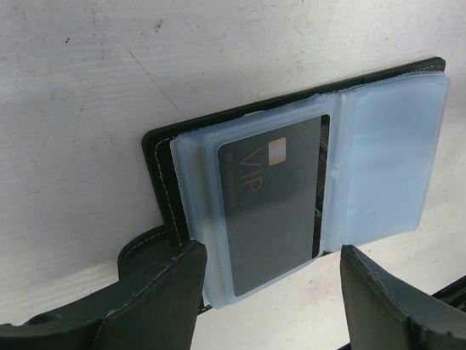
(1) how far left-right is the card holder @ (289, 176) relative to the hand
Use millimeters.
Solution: The side-to-side move that centers the gripper on the card holder @ (289, 176) is 7 millimeters right.
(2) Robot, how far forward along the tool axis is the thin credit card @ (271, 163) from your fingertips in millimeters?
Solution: Depth-wise, along the approach, the thin credit card lies in front of the fingers by 29 millimeters.
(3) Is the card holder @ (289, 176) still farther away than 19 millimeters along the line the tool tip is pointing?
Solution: Yes
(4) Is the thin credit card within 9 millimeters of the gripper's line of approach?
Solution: No
